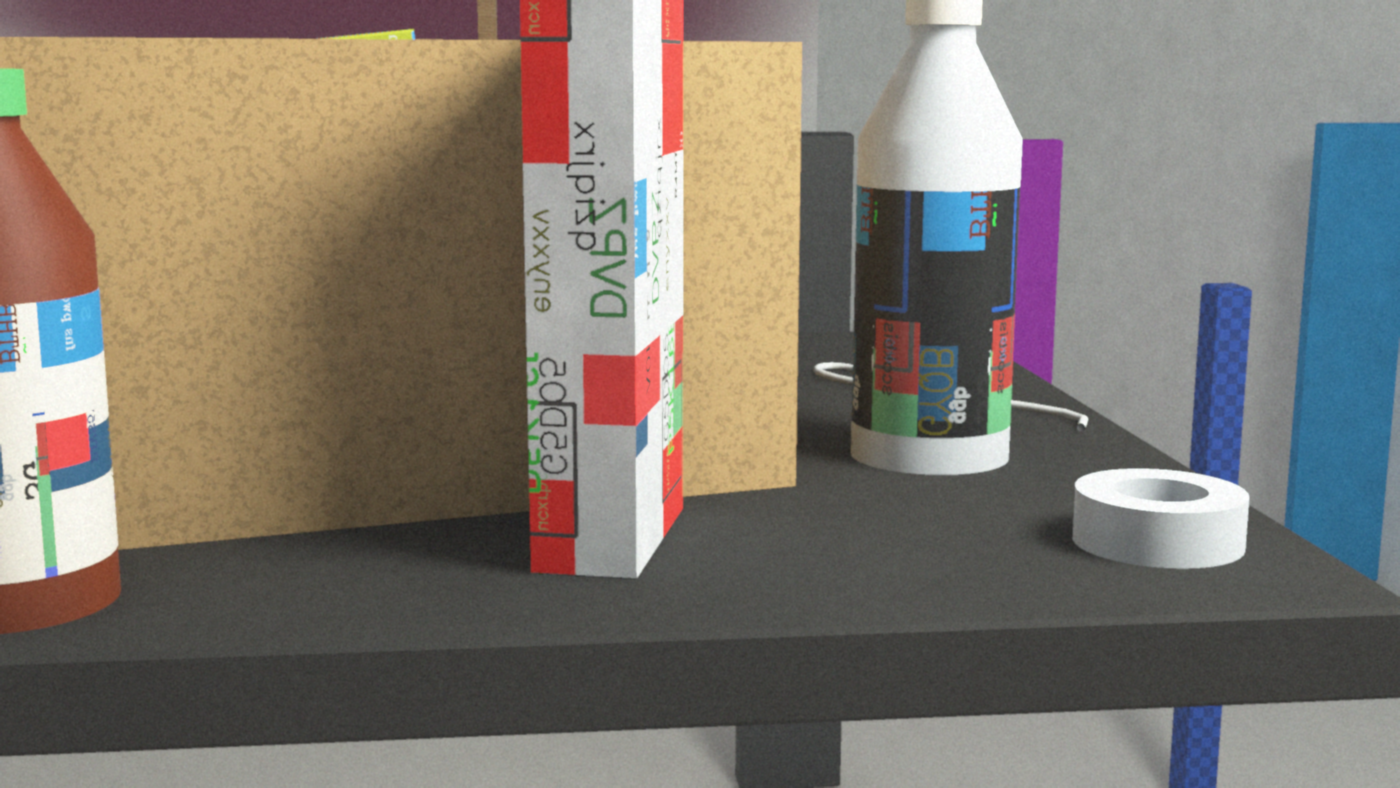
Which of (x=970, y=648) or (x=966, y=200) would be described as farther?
(x=966, y=200)

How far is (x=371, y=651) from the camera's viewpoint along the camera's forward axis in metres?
0.46

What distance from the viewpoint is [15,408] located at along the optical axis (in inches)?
18.02

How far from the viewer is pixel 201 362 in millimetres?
546

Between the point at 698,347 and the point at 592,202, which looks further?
the point at 698,347

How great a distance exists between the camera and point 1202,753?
2242 millimetres

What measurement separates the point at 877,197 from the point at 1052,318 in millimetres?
2680

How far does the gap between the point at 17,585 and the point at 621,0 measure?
0.806 feet

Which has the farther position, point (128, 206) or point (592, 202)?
point (128, 206)

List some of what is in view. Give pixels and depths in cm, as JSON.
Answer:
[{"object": "bottle", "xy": [936, 256], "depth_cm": 63.2}]

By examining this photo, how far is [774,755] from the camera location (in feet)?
7.63

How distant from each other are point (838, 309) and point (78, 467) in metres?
1.77

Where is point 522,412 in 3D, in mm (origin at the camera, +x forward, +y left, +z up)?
(588, 65, -7)

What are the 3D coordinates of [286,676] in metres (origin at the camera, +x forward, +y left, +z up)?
(0.458, 0.117, -0.080)

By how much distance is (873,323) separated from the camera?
0.65 metres

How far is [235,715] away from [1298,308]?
330.6 cm

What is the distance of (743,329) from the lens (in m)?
0.61

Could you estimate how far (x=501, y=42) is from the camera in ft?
1.84
